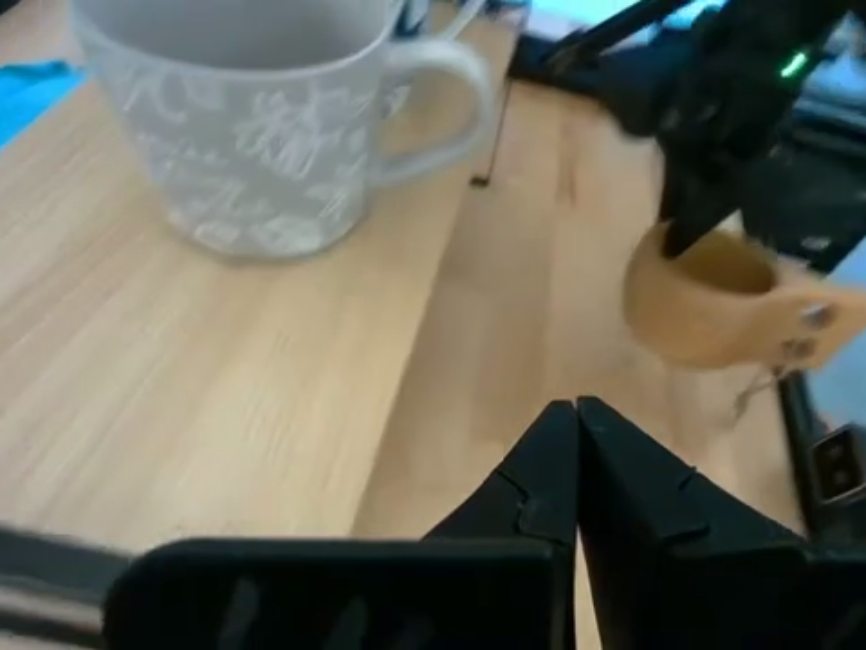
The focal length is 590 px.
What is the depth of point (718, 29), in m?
0.302
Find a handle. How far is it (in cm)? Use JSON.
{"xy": [428, 53], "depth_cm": 20.7}
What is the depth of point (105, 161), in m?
0.257
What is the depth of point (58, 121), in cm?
26.5
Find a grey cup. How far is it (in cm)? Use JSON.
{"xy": [244, 80], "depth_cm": 17.0}
